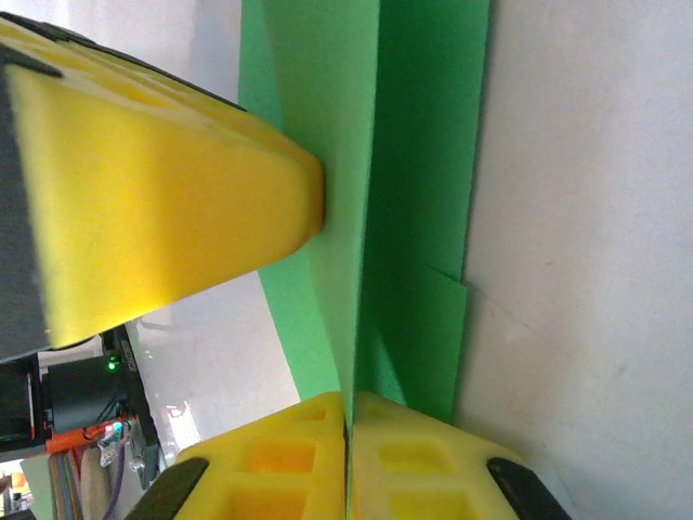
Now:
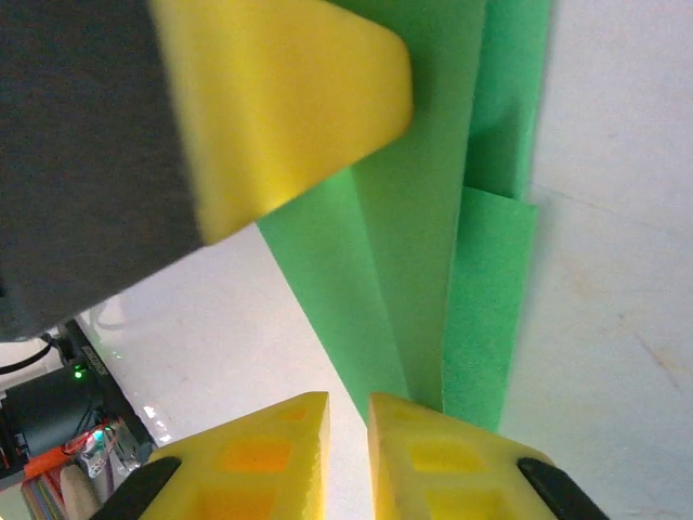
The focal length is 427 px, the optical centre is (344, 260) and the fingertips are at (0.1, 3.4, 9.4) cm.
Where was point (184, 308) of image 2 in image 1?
[210, 321]
